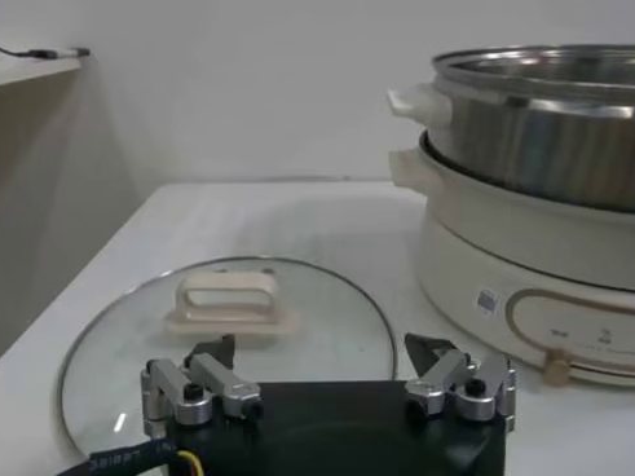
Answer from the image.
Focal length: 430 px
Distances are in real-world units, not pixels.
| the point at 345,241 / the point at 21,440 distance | 38.9 cm |
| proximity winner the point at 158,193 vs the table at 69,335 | The table at 69,335 |
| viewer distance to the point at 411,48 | 65.4 cm |
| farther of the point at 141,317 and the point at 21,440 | The point at 141,317 |
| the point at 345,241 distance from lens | 55.5 cm |
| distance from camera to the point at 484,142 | 30.7 cm |
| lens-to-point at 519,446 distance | 29.6 cm |
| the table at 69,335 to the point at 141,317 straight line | 6.8 cm |
